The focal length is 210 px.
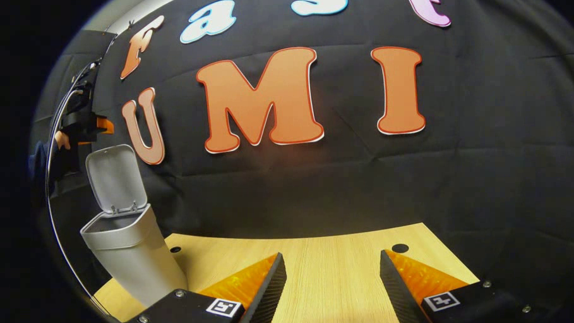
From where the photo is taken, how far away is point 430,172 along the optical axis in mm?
531

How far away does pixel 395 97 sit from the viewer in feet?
1.61

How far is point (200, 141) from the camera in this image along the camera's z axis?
2.000ft

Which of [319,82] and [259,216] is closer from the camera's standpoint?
[319,82]

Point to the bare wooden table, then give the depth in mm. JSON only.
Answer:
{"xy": [329, 294], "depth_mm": 369}

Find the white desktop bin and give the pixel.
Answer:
(134, 257)

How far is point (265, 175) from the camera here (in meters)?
0.61

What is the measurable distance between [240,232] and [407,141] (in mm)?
660

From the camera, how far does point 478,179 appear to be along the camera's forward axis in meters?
0.49

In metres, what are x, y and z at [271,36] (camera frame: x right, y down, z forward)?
(-0.065, -0.423, 0.506)

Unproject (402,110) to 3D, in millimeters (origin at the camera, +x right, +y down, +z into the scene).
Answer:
(322, -169, 497)

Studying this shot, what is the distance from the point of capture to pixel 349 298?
1.130ft

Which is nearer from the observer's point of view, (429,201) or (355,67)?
(355,67)

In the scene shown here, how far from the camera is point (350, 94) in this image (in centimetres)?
50.9

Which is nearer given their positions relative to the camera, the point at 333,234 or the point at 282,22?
the point at 282,22

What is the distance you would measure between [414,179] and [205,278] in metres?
0.73

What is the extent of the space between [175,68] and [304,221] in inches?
29.51

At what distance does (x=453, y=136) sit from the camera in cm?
48.6

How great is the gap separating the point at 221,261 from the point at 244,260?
0.258 ft
